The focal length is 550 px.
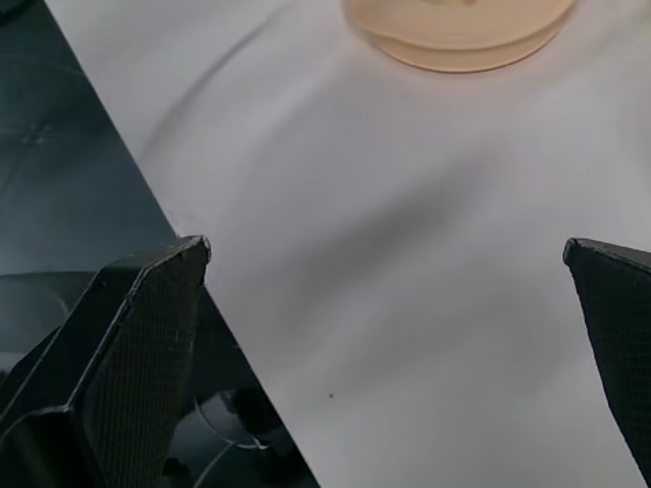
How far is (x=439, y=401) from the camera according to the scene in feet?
0.66

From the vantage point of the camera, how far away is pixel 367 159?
0.26m

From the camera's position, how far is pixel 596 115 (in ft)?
0.81

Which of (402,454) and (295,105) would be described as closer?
(402,454)

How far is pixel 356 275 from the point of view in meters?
0.23

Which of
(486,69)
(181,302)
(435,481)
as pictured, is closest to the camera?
(181,302)

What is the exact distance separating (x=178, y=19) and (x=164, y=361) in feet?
1.02

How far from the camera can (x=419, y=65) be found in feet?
0.92

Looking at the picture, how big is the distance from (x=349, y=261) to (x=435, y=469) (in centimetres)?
8.8

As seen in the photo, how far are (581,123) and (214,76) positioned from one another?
19.6 centimetres

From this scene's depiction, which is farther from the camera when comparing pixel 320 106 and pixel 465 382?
pixel 320 106

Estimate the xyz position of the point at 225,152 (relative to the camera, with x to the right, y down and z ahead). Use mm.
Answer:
(-51, -47, 279)

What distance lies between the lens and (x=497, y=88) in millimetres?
265

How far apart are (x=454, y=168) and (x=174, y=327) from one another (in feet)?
0.62

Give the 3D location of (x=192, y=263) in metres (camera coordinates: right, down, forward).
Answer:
(-0.023, 0.003, 0.094)

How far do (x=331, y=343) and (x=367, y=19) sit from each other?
17.8 centimetres

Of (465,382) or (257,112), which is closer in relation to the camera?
(465,382)

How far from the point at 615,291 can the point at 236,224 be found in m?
0.19

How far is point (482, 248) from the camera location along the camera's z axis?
0.742 feet

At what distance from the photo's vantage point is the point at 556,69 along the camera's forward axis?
0.27m

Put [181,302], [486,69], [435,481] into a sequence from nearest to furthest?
[181,302] → [435,481] → [486,69]

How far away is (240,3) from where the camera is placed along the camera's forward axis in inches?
13.13

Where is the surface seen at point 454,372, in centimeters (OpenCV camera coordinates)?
(4.8, 4.8, 20.4)
